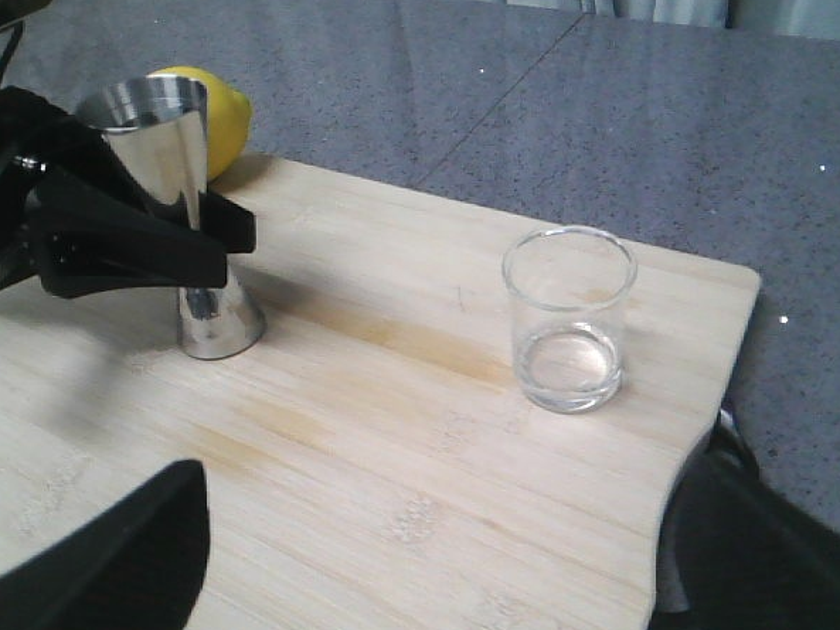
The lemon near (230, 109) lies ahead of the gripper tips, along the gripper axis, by 32.1 cm.
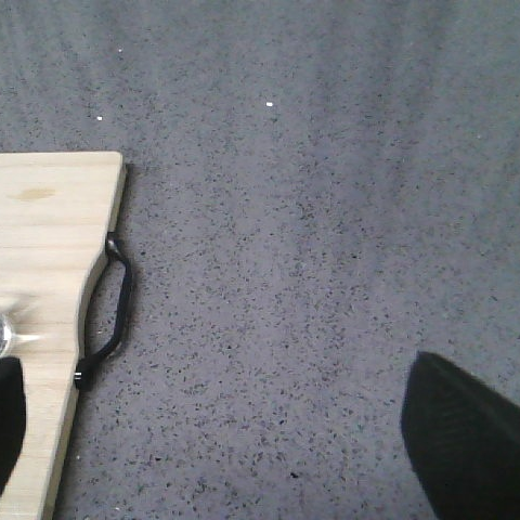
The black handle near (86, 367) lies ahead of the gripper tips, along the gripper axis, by 16.8 cm.
